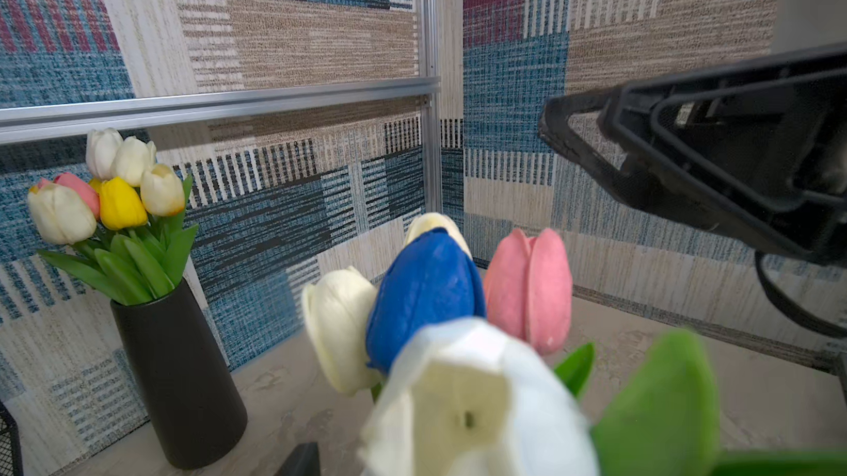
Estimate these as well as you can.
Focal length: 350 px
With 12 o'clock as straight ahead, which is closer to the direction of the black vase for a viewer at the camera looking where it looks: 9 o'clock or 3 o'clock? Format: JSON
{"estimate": "9 o'clock"}
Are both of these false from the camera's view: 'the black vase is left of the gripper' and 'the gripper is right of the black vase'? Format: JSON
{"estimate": "no"}
